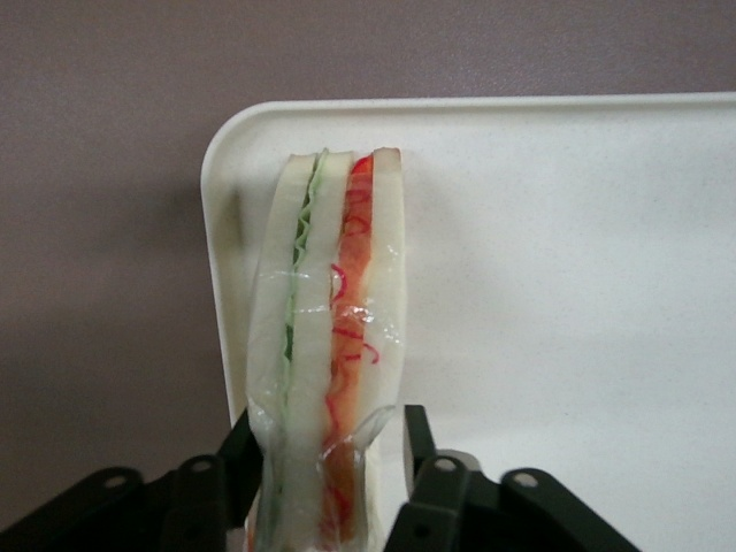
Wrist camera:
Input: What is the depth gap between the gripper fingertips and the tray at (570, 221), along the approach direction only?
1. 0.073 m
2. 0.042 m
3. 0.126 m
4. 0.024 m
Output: 2
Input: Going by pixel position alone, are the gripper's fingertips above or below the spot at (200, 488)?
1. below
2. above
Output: 2
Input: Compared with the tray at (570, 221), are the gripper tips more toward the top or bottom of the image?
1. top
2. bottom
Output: 2
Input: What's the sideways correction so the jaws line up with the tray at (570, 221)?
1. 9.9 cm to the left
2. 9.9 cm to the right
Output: 2
